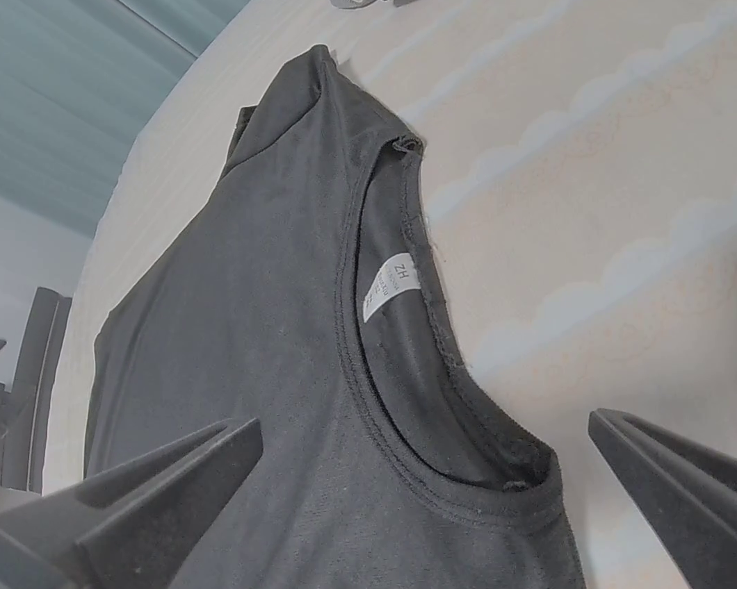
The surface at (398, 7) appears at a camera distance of 262 millimeters.
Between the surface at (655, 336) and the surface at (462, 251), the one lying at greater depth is the surface at (462, 251).
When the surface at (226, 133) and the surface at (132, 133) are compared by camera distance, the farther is the surface at (132, 133).
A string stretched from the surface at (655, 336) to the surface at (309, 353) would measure 160 millimeters.
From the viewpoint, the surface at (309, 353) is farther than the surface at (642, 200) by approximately 90 millimeters.
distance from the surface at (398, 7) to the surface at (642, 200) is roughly 284 millimeters
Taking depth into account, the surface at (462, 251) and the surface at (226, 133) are 409 millimeters apart.
